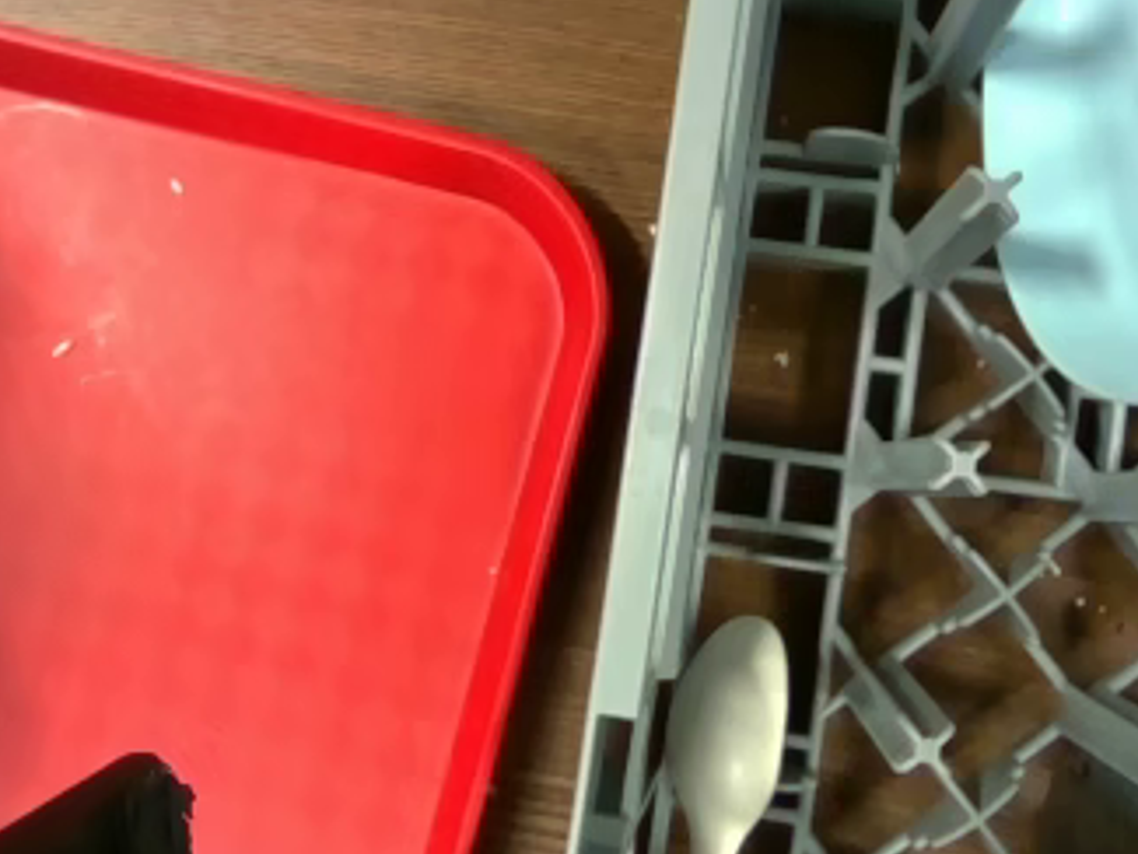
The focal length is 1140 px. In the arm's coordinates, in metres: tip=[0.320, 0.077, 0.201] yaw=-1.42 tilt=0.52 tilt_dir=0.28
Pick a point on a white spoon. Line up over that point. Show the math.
White spoon: pixel (733, 694)
Going straight down, the gripper lands at: (655, 641)
Error right in the picture ~ 0.016 m
Error up in the picture ~ -0.022 m
Picture right, in the arm's axes = (cos(yaw), sin(yaw)) = (cos(-1.42), sin(-1.42)) = (0.150, -0.989)
Picture up, in the arm's axes = (-sin(yaw), cos(yaw)) = (0.989, 0.150)
Move = error right * picture right + error up * picture up = 0.016 * (0.150, -0.989) + (-0.022) * (0.989, 0.150) = (-0.019, -0.019) m
New position = tip + move = (0.320, 0.077) + (-0.019, -0.019) = (0.301, 0.058) m
Length of the move = sqrt((-0.019)**2 + (-0.019)**2) = 0.027 m
Lined up before the move (within 0.02 m)? 0.027 >= 0.02, so no
